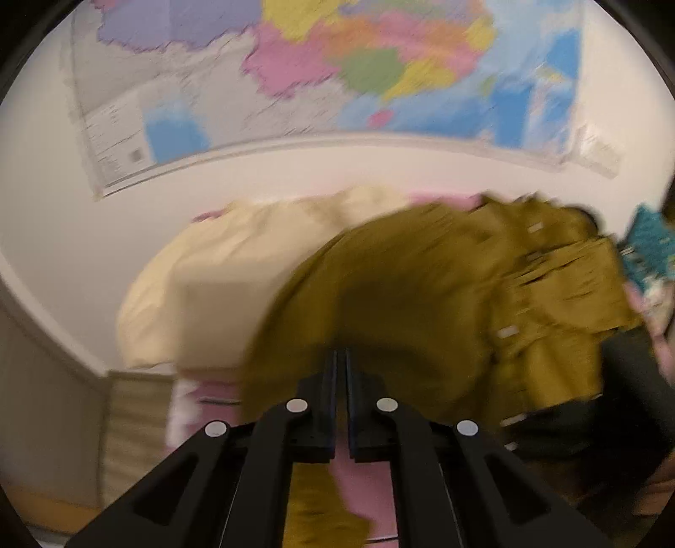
range offset pixel (x=325, y=150) behind pixel (x=528, y=390): 12.2 centimeters
pixel (x=537, y=389)/pixel (x=388, y=495) closer to camera: Pixel (x=388, y=495)
pixel (x=363, y=137) camera depth: 31.5 centimeters
straight-line distance pixel (x=325, y=150) to pixel (x=387, y=196): 11.4 centimeters
